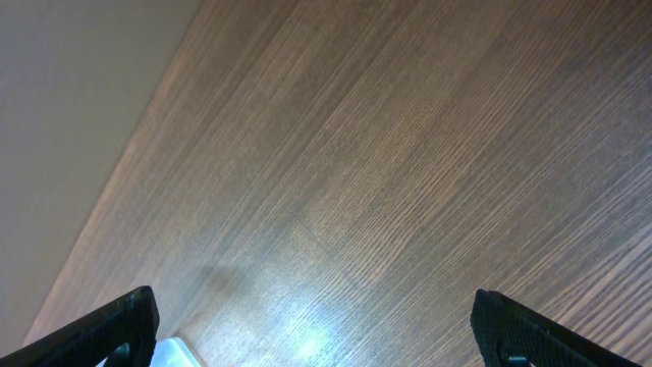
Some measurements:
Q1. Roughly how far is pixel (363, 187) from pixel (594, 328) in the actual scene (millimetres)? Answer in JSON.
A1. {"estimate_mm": 208}

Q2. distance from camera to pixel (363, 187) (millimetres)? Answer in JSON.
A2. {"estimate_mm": 322}

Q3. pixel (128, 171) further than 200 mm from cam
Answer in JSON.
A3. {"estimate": true}

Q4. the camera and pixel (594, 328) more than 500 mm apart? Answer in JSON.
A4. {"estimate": false}

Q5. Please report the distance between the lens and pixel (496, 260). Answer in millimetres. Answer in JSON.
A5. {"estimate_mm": 271}

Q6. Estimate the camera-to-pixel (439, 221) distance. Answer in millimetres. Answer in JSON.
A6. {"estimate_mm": 291}

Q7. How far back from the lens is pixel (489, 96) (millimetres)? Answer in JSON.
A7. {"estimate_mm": 281}

